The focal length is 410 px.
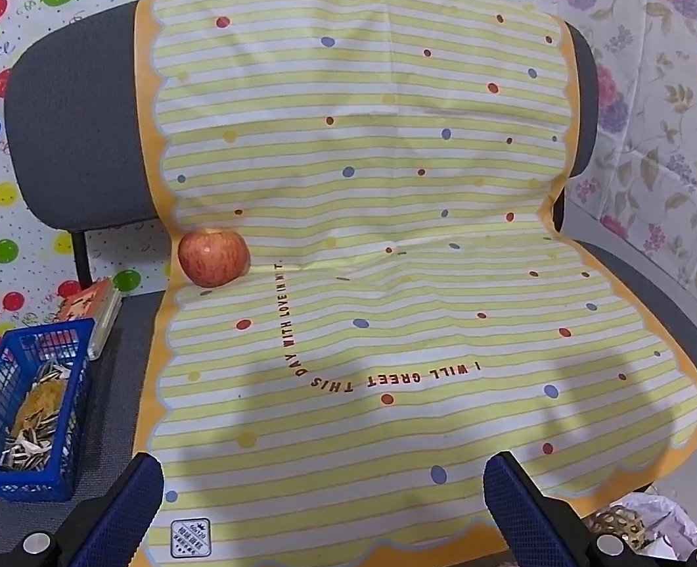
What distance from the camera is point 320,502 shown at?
0.789 ft

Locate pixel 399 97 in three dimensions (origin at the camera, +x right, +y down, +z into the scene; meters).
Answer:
(0.062, -0.220, 0.439)

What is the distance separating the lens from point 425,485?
9.95 inches

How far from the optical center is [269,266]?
514 mm

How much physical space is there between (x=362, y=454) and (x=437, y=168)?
37.1 cm

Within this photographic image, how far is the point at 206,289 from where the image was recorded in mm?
455

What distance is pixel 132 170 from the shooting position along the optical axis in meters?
0.402

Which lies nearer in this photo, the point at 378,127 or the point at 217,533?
the point at 217,533

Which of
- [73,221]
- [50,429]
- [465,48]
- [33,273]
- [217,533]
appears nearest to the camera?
[217,533]

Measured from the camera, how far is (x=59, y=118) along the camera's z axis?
13.90 inches

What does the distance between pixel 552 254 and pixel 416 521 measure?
1.412 ft

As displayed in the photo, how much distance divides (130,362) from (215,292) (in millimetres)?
128

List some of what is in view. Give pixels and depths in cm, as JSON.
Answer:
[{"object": "blue basket", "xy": [24, 410], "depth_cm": 26.3}, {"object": "red apple", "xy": [212, 257], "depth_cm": 43.2}, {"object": "yellow striped sheet", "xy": [383, 305], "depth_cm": 40.9}, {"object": "small book", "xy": [90, 305], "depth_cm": 37.8}]

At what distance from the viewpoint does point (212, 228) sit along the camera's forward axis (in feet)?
1.542

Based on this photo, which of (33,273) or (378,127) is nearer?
(378,127)

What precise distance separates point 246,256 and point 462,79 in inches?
13.75

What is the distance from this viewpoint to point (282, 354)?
35.3 centimetres

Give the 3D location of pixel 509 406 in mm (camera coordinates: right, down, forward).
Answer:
(134, 96, 303)
